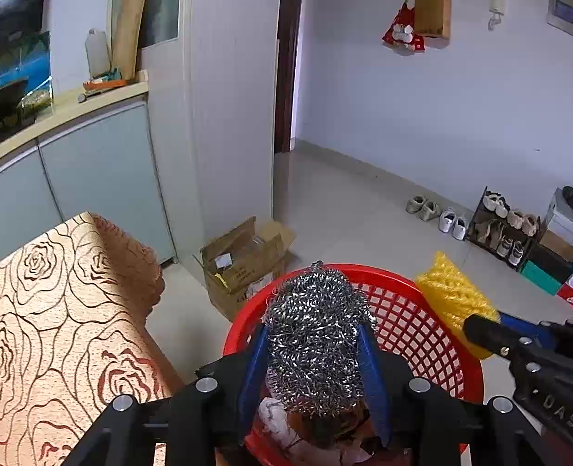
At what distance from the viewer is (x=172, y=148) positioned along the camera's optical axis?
0.80 m

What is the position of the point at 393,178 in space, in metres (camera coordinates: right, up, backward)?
(0.734, 0.392, -1.864)

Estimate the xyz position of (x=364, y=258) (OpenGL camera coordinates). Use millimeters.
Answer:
(359, -117, -1282)

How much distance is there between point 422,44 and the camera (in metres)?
1.26

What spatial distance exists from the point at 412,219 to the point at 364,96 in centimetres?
90.4

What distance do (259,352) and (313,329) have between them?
25mm

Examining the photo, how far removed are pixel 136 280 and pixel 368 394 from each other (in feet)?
1.56

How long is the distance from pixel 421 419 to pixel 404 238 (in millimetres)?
1477

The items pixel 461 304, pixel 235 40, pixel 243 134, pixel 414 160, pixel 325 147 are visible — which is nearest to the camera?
pixel 461 304

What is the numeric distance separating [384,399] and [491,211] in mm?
1639

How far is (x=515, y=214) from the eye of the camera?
118.3 cm

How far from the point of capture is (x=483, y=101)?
120.0 cm

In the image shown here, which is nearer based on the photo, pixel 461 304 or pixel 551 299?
pixel 461 304

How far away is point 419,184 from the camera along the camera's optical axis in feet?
5.78

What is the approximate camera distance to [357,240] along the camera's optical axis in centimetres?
138.7

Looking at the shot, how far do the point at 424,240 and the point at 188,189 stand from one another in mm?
1200

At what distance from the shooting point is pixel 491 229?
1.30m

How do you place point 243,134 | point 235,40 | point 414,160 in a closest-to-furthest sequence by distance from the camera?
1. point 235,40
2. point 243,134
3. point 414,160

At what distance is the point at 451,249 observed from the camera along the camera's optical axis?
1352 mm

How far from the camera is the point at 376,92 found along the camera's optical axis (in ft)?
5.47

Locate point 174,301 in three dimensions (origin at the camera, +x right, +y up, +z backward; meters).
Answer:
(-0.455, -0.265, -1.060)

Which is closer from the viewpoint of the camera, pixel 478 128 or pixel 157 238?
pixel 157 238

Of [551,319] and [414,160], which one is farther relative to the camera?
[414,160]
